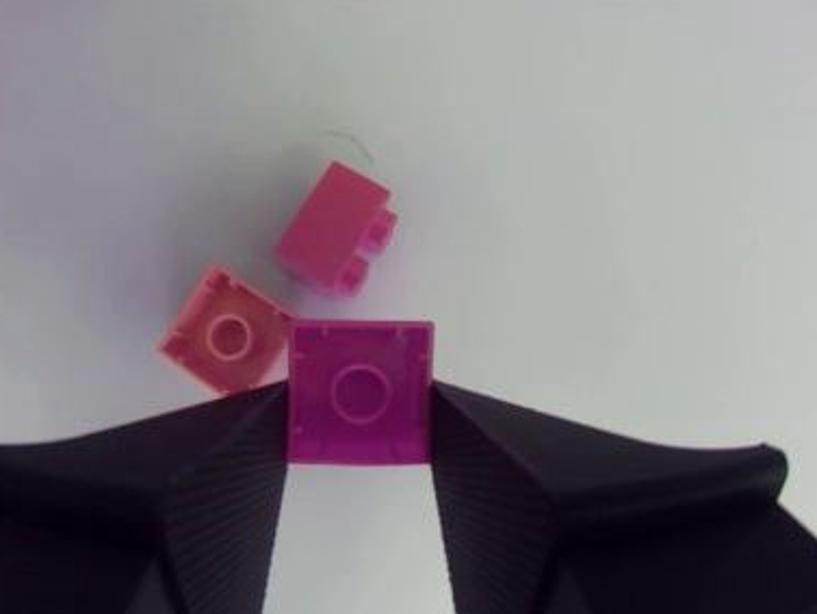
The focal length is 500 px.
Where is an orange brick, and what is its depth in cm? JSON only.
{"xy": [226, 333], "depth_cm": 13.7}
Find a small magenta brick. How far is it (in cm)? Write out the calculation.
Pixel: (360, 380)
Opposite edges: (357, 465), (361, 322)
Size in pixels = √((361 - 357)² + (465 - 322)²) = 143 px
Actual size ≈ 3.2 cm
Depth = focal length · actual size / size in pixels = 500 · 3.2 / 143 = 11.2 cm
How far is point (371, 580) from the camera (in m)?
0.139
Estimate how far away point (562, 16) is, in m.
0.188
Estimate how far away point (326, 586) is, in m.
0.139
